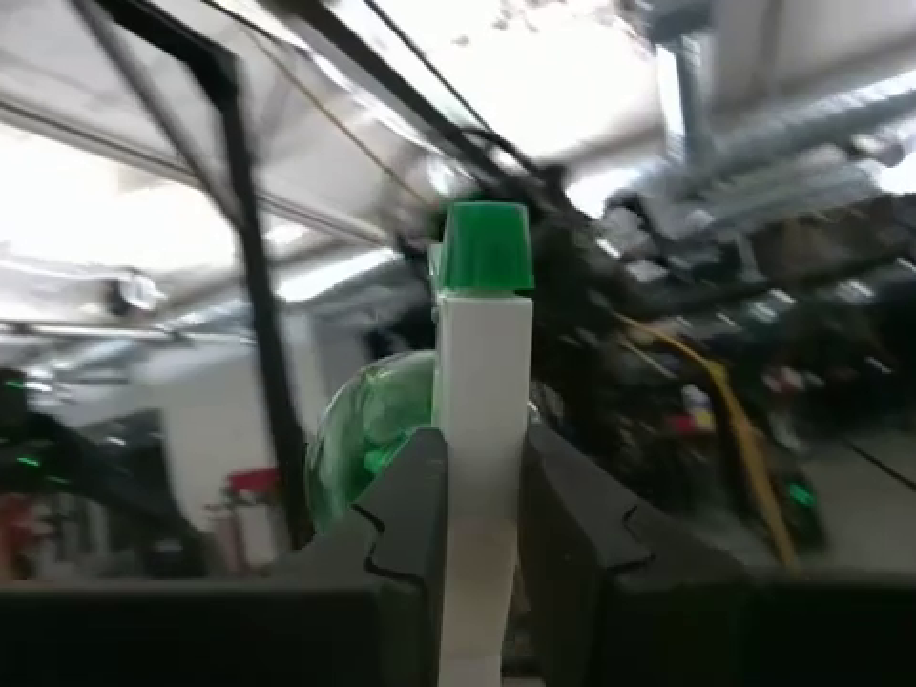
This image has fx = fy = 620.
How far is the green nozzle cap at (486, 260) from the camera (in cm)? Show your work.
Physical size ≈ 1.5 cm
Opposite edges: (486, 203), (486, 291)
Apparent size = 291 − 203 = 88 px
Depth = focal length × physical size ÷ apparent size = 620 × 1.5 ÷ 88 = 10.6 cm
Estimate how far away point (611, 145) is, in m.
4.193
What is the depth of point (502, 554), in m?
0.105
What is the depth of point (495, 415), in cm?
10.0
